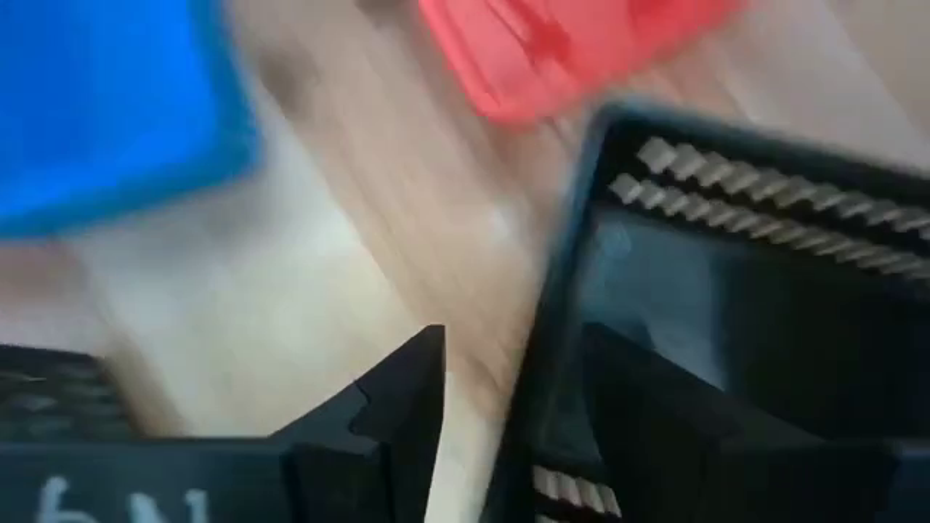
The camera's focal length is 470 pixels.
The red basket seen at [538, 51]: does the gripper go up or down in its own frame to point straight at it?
Up
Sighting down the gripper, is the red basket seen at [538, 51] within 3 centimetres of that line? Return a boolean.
False
